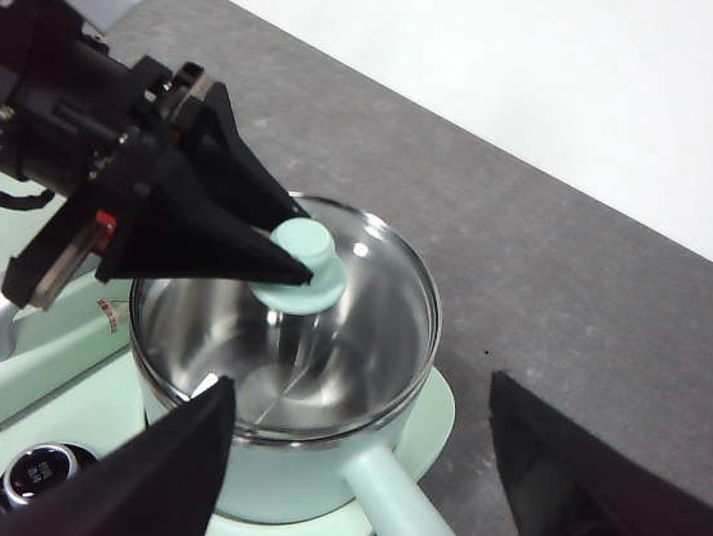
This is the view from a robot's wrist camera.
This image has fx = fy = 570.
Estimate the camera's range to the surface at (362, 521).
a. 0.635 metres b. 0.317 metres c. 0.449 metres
b
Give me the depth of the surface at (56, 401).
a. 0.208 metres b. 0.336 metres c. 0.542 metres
b
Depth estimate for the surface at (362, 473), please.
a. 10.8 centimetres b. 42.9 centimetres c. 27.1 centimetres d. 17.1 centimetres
c
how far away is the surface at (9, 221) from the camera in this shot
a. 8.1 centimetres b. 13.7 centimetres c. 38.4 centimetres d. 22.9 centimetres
c
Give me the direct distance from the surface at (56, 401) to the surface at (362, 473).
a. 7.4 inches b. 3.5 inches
a
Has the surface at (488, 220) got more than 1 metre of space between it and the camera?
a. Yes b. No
b
